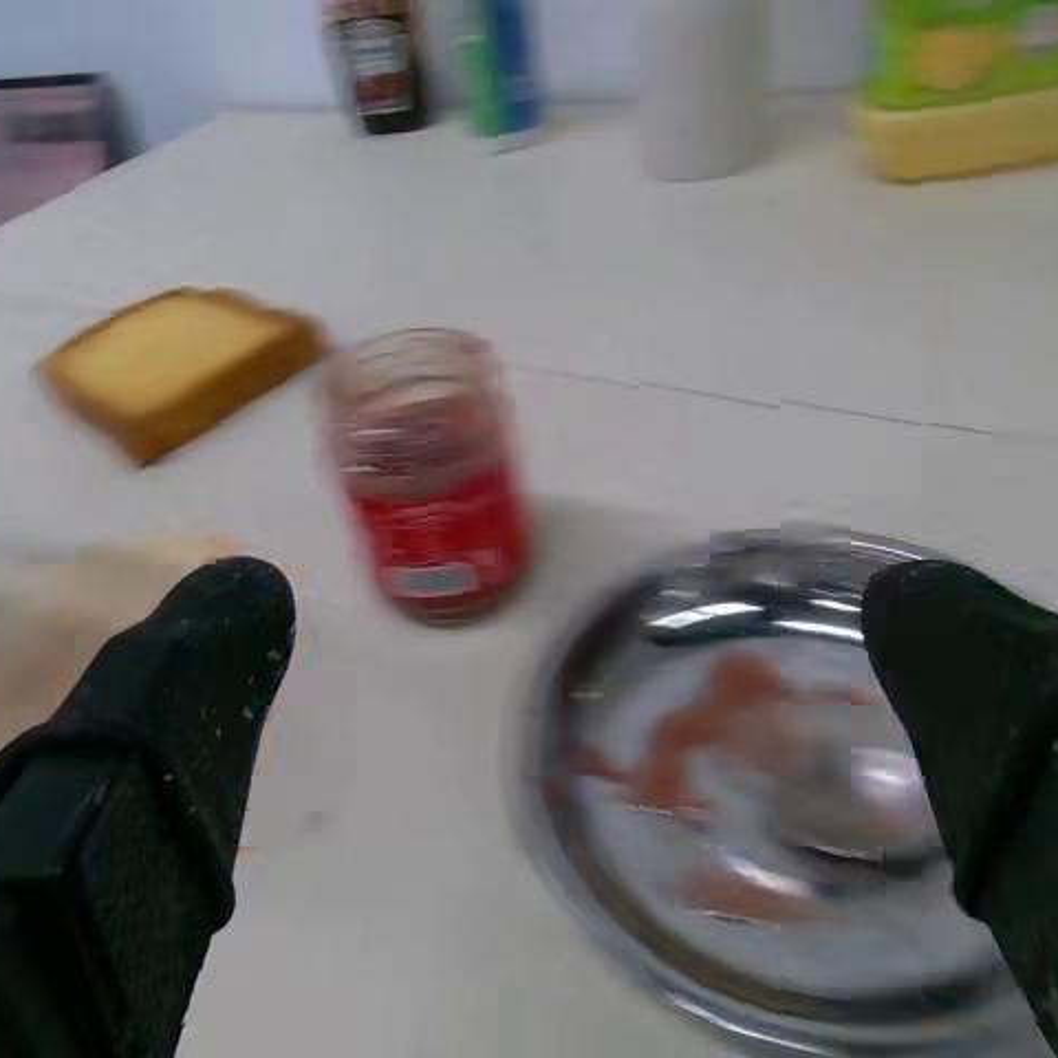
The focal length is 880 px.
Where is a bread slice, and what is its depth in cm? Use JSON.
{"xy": [181, 358], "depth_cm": 42.4}
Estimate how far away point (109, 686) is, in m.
0.072
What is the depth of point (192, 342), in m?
0.436
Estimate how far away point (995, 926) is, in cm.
7.7
